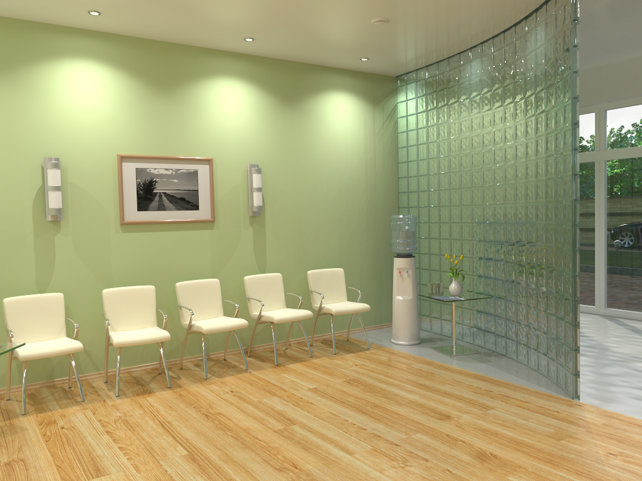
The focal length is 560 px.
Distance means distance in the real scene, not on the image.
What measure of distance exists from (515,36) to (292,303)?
375cm

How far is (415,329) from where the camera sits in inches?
254

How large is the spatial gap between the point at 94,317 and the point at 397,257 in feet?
10.8

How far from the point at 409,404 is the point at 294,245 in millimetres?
2710

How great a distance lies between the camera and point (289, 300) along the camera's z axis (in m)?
6.61

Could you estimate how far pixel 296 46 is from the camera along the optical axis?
19.6 feet

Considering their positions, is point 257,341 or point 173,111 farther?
point 257,341

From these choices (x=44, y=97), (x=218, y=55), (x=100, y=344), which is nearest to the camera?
(x=44, y=97)

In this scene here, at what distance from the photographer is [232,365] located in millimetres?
5740

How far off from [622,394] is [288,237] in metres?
3.74

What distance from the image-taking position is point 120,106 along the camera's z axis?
5.48 m

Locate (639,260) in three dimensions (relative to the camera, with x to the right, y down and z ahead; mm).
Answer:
(4297, 275, 7509)

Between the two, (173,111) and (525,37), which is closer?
(525,37)

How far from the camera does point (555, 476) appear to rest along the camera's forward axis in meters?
3.19

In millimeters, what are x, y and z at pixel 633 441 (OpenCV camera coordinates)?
(2046, 1320, 3640)

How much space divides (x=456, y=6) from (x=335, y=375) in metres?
3.55

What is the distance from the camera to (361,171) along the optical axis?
7.16 meters

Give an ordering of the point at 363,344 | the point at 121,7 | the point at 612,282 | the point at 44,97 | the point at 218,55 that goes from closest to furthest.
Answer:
the point at 121,7
the point at 44,97
the point at 218,55
the point at 363,344
the point at 612,282

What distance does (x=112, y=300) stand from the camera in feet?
17.3

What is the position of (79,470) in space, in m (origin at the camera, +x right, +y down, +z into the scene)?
(-1.48, 1.42, 3.41)

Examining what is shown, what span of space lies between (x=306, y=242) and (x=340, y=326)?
1186mm

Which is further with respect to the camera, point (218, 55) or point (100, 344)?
point (218, 55)

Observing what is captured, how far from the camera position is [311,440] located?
149 inches
